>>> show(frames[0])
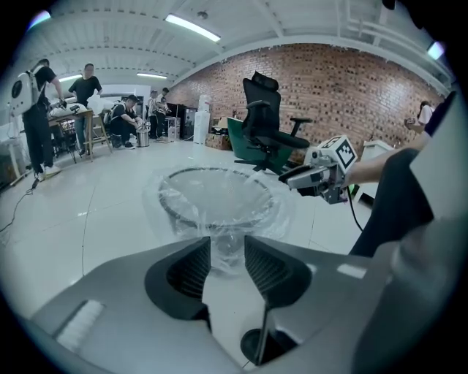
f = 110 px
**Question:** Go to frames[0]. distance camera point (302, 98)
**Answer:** 1.34 m.

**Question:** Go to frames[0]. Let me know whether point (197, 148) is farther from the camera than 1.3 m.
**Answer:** Yep.

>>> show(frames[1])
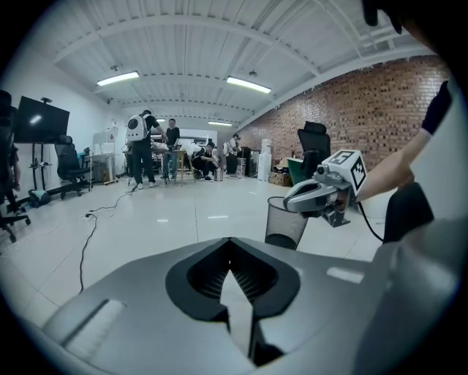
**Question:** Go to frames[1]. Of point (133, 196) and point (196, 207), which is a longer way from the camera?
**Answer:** Point (133, 196).

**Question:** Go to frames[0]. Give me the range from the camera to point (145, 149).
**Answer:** 1.63 m.

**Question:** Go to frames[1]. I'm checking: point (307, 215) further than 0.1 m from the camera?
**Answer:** Yep.

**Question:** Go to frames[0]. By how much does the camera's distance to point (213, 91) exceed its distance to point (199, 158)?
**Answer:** 0.98 m.

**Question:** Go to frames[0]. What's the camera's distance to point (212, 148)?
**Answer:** 2.37 m.

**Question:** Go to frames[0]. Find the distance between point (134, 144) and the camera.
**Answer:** 1.93 m.

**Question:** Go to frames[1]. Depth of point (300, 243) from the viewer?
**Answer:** 0.56 m.

